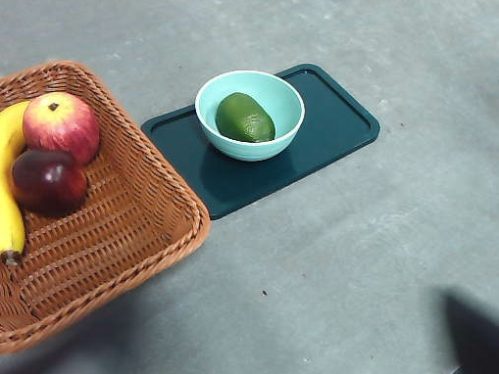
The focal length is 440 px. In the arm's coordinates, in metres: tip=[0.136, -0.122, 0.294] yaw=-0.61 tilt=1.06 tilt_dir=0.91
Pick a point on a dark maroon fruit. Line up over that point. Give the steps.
Dark maroon fruit: at (49, 181)
Going straight down, the gripper lands: below the picture
Error right in the picture ~ -0.200 m
Error up in the picture ~ 0.211 m
Picture right, in the arm's axes = (cos(yaw), sin(yaw)) = (cos(-0.61), sin(-0.61)) = (0.820, -0.573)
Picture up, in the arm's axes = (-sin(yaw), cos(yaw)) = (0.573, 0.820)
Move = error right * picture right + error up * picture up = -0.200 * (0.820, -0.573) + 0.211 * (0.573, 0.820) = (-0.043, 0.288) m
Goal = tip + move = (0.136, -0.122) + (-0.043, 0.288) = (0.093, 0.166) m
Length of the move = sqrt((-0.043)**2 + 0.288**2) = 0.291 m
Lined up before the move (within 0.02 m)? 0.291 >= 0.02, so no
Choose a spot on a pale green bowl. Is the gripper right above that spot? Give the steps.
Pale green bowl: at (279, 102)
Going straight down, the gripper lands: below the picture
Error right in the picture ~ 0.007 m
Error up in the picture ~ 0.367 m
Picture right, in the arm's axes = (cos(yaw), sin(yaw)) = (cos(-0.61), sin(-0.61)) = (0.820, -0.573)
Picture up, in the arm's axes = (-sin(yaw), cos(yaw)) = (0.573, 0.820)
Move = error right * picture right + error up * picture up = 0.007 * (0.820, -0.573) + 0.367 * (0.573, 0.820) = (0.216, 0.297) m
Goal = tip + move = (0.136, -0.122) + (0.216, 0.297) = (0.352, 0.175) m
Length of the move = sqrt(0.216**2 + 0.297**2) = 0.367 m
Lined up (within 0.02 m)? 0.367 >= 0.02, so no
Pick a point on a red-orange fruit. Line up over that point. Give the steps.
Red-orange fruit: at (61, 127)
Going straight down, the gripper lands: below the picture
Error right in the picture ~ -0.204 m
Error up in the picture ~ 0.270 m
Picture right, in the arm's axes = (cos(yaw), sin(yaw)) = (cos(-0.61), sin(-0.61)) = (0.820, -0.573)
Picture up, in the arm's axes = (-sin(yaw), cos(yaw)) = (0.573, 0.820)
Move = error right * picture right + error up * picture up = -0.204 * (0.820, -0.573) + 0.270 * (0.573, 0.820) = (-0.013, 0.338) m
Goal = tip + move = (0.136, -0.122) + (-0.013, 0.338) = (0.123, 0.216) m
Length of the move = sqrt((-0.013)**2 + 0.338**2) = 0.338 m
Lined up before the move (within 0.02 m)? 0.338 >= 0.02, so no
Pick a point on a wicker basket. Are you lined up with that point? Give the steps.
Wicker basket: at (117, 221)
Going straight down, the gripper lands: below the picture
Error right in the picture ~ -0.152 m
Error up in the picture ~ 0.209 m
Picture right, in the arm's axes = (cos(yaw), sin(yaw)) = (cos(-0.61), sin(-0.61)) = (0.820, -0.573)
Picture up, in the arm's axes = (-sin(yaw), cos(yaw)) = (0.573, 0.820)
Move = error right * picture right + error up * picture up = -0.152 * (0.820, -0.573) + 0.209 * (0.573, 0.820) = (-0.005, 0.258) m
Goal = tip + move = (0.136, -0.122) + (-0.005, 0.258) = (0.131, 0.136) m
Length of the move = sqrt((-0.005)**2 + 0.258**2) = 0.258 m
Lined up (within 0.02 m)? 0.258 >= 0.02, so no
